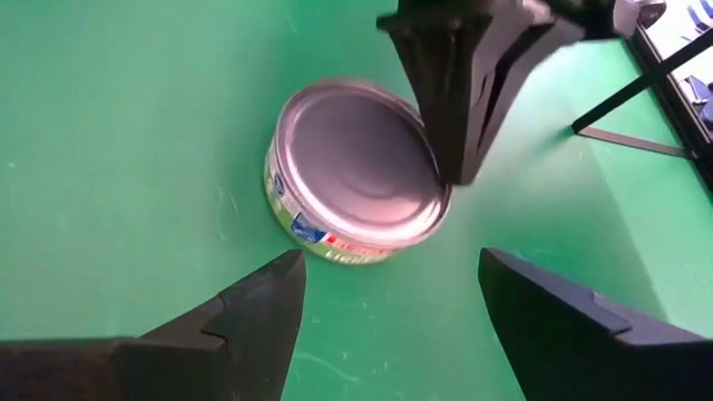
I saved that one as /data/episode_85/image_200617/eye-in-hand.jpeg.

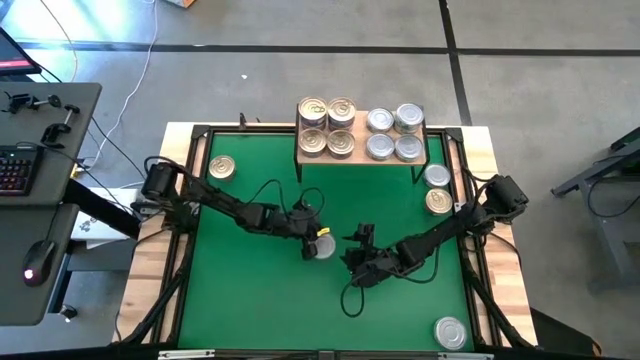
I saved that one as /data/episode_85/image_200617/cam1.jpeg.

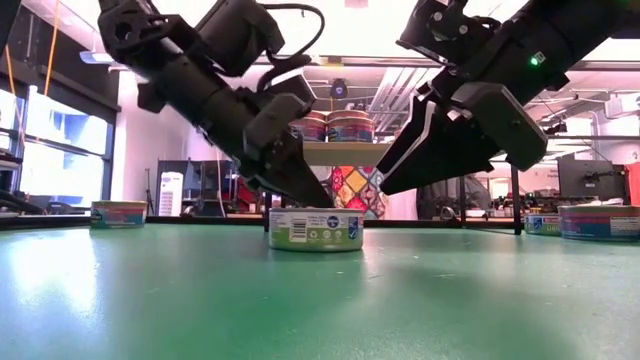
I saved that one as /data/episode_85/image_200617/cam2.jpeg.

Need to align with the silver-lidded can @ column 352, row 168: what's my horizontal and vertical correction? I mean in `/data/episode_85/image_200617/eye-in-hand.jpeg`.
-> Left 15mm, up 15mm
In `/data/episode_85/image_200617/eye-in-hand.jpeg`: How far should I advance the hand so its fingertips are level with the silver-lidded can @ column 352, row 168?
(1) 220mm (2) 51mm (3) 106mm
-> 2
